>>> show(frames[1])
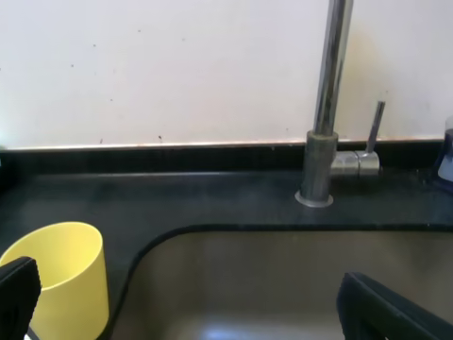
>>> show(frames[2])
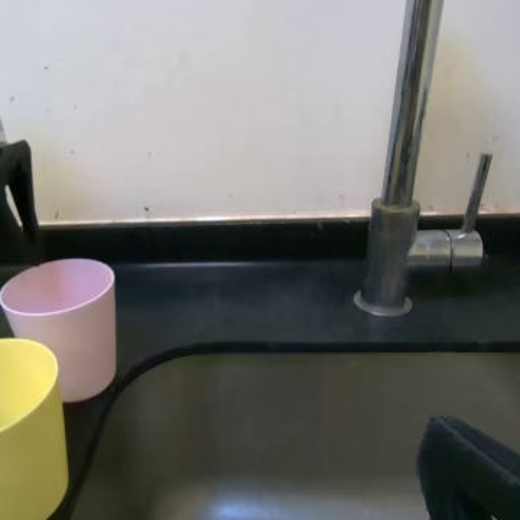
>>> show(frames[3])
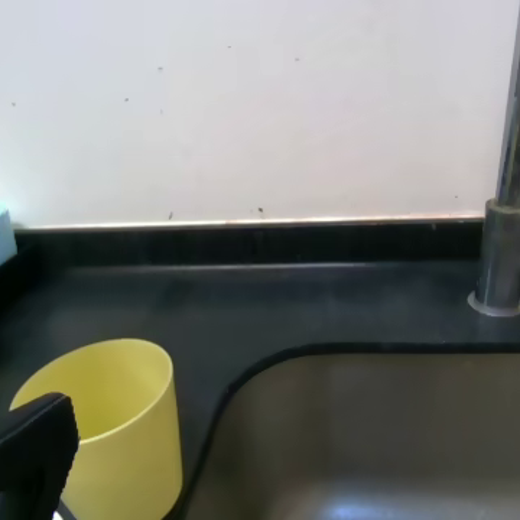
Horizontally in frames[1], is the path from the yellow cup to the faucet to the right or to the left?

Right

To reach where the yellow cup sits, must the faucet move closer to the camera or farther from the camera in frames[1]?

Closer

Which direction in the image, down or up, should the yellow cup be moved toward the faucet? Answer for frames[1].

Up

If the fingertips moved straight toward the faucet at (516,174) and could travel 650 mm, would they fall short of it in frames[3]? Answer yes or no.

No

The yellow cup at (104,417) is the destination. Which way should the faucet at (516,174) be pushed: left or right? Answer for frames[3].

Left

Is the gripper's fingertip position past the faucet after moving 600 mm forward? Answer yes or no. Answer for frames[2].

Yes

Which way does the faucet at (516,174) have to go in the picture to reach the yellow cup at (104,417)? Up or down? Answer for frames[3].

Down

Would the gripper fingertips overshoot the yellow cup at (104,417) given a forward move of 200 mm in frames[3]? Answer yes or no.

Yes

